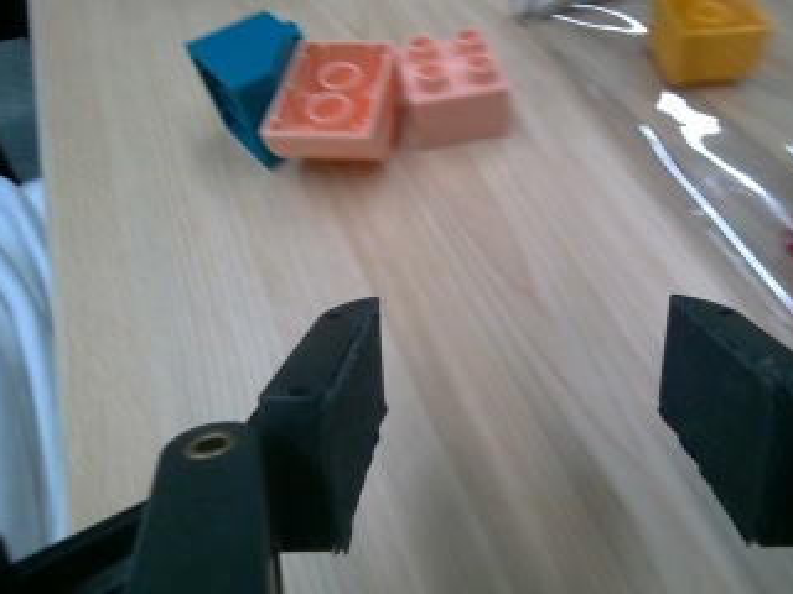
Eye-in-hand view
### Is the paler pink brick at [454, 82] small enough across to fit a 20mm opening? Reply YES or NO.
NO.

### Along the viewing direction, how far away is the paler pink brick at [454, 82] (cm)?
~17.1cm.

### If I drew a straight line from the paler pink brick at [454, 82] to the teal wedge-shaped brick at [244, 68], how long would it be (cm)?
~6.3cm.

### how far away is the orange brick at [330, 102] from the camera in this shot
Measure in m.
~0.166m.

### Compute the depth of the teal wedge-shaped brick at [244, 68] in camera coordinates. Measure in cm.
~15.9cm.

